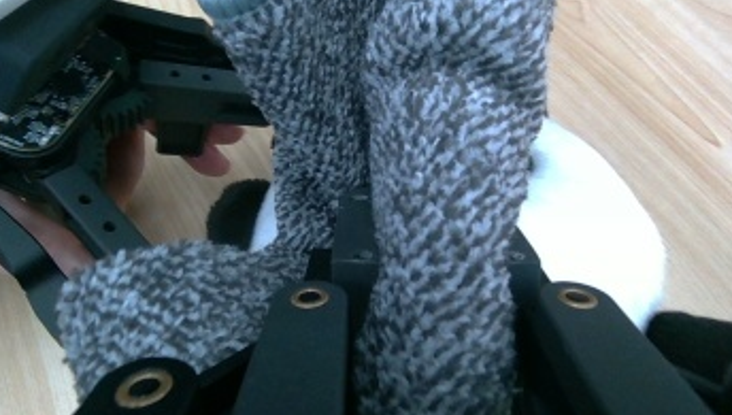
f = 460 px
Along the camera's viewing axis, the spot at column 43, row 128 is 12.7 centimeters out.
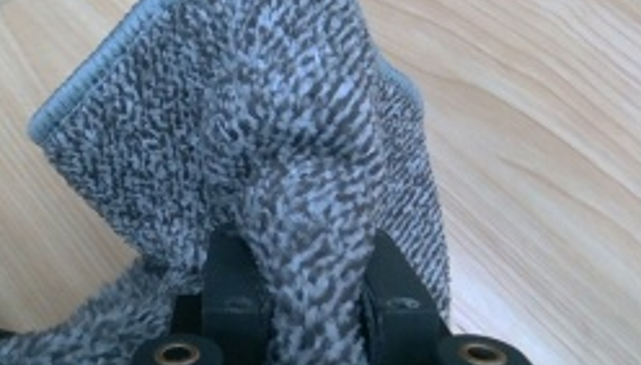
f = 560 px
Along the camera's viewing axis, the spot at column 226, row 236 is 9.5 centimeters out.
